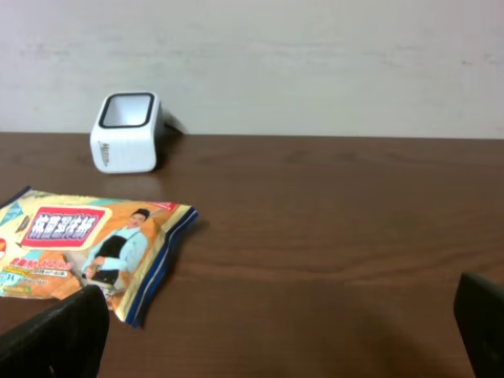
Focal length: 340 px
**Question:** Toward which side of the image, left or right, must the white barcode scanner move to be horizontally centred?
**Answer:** right

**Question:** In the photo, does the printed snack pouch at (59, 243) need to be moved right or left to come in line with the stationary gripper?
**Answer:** right

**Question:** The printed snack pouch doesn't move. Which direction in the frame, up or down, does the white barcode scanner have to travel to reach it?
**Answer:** down

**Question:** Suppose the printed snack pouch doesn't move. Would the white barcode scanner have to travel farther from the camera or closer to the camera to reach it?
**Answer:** closer

